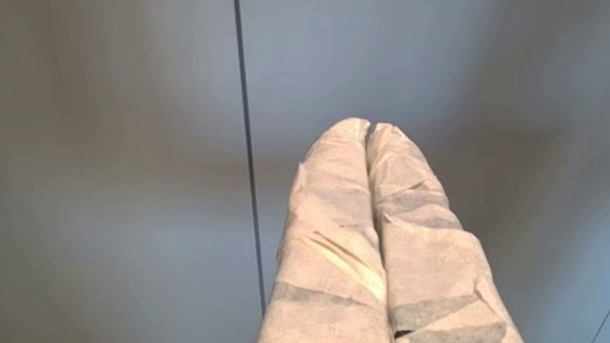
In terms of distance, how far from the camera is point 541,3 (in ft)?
1.767

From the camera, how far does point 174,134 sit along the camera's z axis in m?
0.624

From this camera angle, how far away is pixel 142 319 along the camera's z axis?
0.842 m

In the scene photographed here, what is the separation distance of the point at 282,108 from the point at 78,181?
225 millimetres

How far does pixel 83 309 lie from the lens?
2.693 feet

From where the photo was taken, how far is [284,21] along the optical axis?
0.544 m

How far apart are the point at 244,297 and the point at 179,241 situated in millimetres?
131

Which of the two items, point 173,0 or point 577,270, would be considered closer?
point 173,0

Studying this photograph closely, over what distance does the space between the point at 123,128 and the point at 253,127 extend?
0.397 feet

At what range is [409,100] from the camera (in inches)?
23.91

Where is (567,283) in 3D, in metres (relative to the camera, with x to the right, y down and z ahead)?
(0.327, 0.140, 0.817)

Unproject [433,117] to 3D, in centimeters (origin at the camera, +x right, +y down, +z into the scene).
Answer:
(12.1, -5.1, 62.2)

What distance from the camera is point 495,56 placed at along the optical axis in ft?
1.884

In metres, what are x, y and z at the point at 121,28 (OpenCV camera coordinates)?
(-0.152, -0.117, 0.541)

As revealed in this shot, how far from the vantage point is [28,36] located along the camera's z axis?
1.776 feet

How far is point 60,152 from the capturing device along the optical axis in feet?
2.078

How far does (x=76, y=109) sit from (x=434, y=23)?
1.069 feet

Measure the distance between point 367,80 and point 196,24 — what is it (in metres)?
0.158

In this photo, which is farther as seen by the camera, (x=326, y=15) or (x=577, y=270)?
(x=577, y=270)

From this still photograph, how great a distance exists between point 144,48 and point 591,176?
1.526 ft
